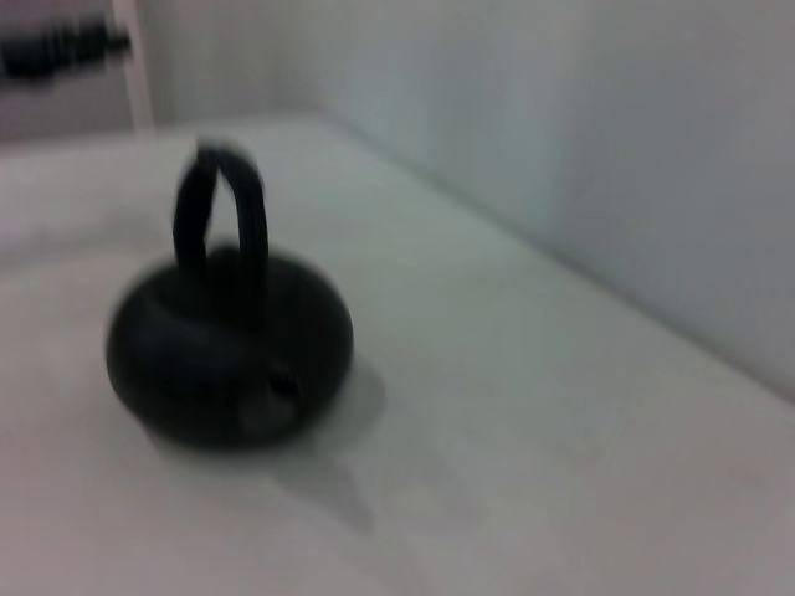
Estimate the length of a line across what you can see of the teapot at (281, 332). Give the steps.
Physical size ≈ 11.0 cm
Opposite edges: (155, 270), (350, 367)
Size in pixels = √((350 − 155)² + (367 − 270)²) = 218 px
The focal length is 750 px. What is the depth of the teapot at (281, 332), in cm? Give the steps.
Depth = focal length × physical size ÷ size in pixels = 750 × 11.0 ÷ 218 = 37.8 cm
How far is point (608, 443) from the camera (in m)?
0.403
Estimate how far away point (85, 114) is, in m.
1.261
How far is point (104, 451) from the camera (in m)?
0.390
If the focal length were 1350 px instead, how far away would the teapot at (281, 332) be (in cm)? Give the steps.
Depth = focal length × physical size ÷ size in pixels = 1350 × 11.0 ÷ 218 = 68.1 cm
